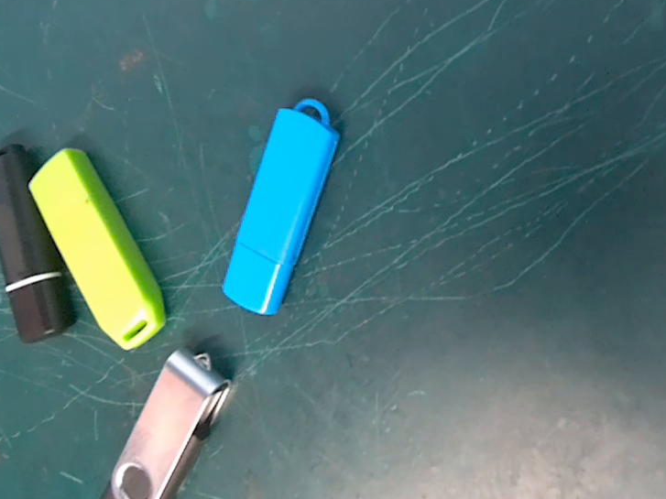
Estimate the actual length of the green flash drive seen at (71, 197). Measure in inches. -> 2.4 in
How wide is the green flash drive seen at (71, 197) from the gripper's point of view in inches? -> 0.9 in
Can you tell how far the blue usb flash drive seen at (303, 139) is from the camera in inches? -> 6.4 in
